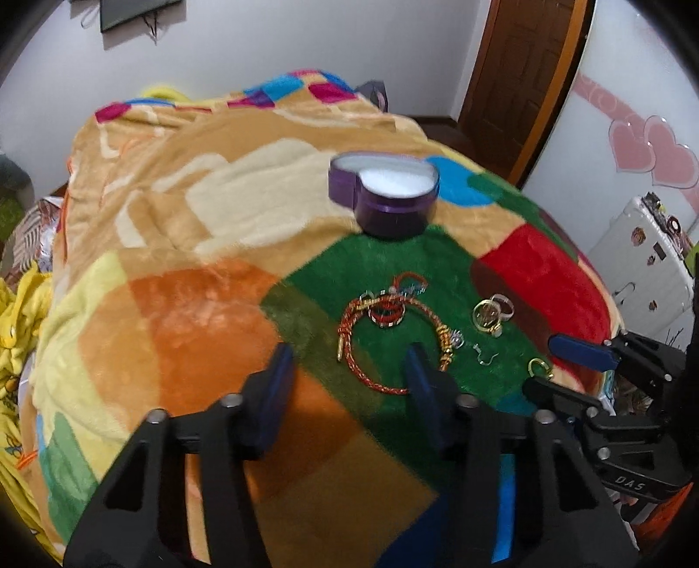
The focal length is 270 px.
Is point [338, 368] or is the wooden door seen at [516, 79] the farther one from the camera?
The wooden door seen at [516, 79]
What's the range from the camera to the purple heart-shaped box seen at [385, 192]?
17.8cm
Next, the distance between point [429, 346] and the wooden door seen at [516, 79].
198.8cm
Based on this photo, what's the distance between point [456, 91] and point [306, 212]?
218.8cm
